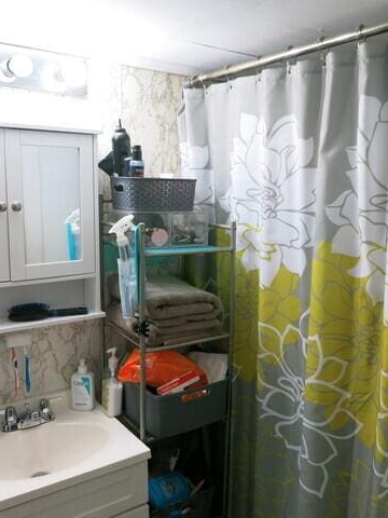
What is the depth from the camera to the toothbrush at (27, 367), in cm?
177.7
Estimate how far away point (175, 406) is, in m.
1.750
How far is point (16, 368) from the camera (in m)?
1.751
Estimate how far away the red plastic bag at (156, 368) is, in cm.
176.6
